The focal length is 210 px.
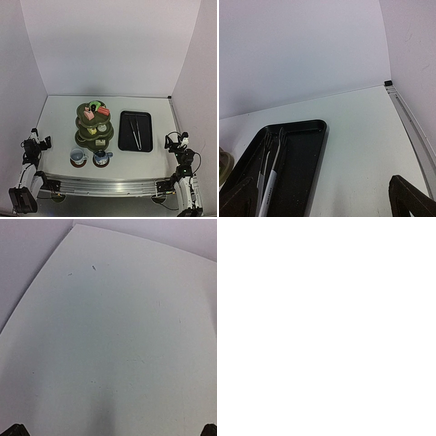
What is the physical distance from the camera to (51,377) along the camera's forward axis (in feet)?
0.740

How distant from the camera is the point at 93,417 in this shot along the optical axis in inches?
8.04

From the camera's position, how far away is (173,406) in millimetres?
225

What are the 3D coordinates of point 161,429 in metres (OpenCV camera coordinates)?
(0.059, 0.114, 0.205)

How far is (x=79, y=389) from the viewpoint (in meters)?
0.222

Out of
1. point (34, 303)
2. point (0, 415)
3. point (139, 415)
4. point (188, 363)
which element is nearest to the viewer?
point (0, 415)

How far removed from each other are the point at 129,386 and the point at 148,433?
61 mm

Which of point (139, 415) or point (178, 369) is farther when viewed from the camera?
point (178, 369)

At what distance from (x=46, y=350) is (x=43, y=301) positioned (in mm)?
87

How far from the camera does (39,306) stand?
291 millimetres

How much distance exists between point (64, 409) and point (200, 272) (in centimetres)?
42.0

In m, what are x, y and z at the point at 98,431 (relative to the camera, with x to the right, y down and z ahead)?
(-0.011, 0.107, 0.195)

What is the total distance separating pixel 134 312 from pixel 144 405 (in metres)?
0.145

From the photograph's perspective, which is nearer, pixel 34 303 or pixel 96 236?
pixel 34 303

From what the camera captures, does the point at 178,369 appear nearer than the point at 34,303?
Yes

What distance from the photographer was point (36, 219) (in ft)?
0.930

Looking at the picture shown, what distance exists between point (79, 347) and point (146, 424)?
0.405 feet

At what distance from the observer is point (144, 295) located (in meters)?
0.347

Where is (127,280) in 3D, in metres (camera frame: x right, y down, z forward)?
(0.035, -0.086, 0.367)

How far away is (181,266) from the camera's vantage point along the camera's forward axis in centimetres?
44.2

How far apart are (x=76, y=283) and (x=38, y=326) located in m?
0.107

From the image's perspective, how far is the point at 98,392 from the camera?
224mm

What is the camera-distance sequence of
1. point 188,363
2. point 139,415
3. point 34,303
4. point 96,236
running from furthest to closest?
point 96,236
point 34,303
point 188,363
point 139,415
